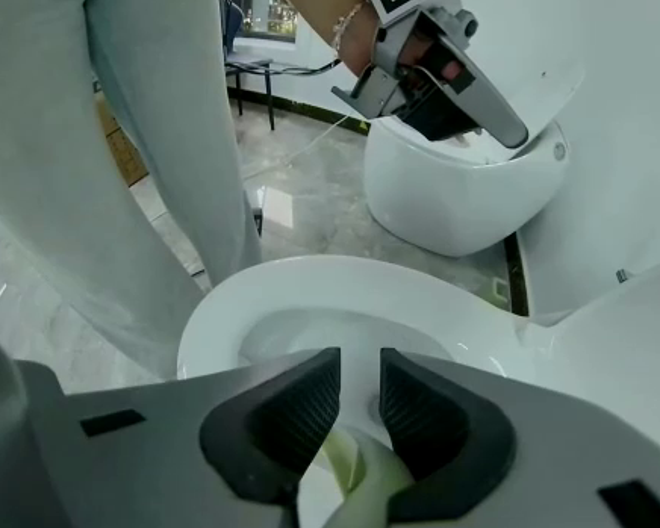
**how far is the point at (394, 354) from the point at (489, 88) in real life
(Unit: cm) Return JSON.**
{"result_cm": 18.8}

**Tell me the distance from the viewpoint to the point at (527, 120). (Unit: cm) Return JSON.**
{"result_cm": 42.3}

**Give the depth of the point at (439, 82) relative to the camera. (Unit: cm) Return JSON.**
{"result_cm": 13.3}

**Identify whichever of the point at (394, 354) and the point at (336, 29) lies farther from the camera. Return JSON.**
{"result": "point at (336, 29)"}

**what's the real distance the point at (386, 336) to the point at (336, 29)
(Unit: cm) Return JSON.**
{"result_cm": 40.6}

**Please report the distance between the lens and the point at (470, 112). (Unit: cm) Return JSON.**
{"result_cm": 13.2}

